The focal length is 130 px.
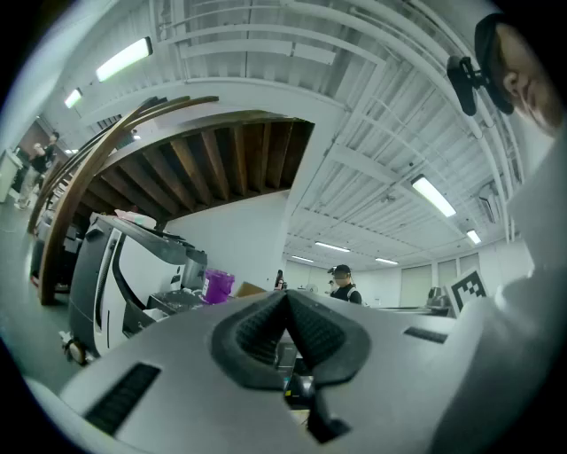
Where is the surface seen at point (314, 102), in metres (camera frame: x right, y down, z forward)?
(0.250, -1.020, 0.860)

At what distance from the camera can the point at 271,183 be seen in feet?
6.894

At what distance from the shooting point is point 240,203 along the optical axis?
2.017m

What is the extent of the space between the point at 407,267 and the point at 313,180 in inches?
246.17

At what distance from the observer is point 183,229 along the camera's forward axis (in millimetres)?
1706

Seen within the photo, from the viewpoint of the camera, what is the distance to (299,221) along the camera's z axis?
3.495 metres

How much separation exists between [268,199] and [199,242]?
124.5 centimetres

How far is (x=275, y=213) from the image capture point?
6.951 feet

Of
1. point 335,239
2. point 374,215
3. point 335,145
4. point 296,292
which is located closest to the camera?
point 296,292

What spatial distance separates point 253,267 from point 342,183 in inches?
73.16

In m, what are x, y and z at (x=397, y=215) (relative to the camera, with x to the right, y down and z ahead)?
(2.342, -0.204, 2.303)

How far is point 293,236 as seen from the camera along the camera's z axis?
424.3cm

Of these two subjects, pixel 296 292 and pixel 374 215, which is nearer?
pixel 296 292

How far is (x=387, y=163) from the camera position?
141.4cm

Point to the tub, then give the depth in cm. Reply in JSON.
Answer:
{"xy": [217, 285], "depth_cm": 59.6}

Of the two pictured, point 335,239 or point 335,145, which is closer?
point 335,145

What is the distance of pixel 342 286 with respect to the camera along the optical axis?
1.501 meters

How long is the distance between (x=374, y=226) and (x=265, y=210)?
2.617 metres
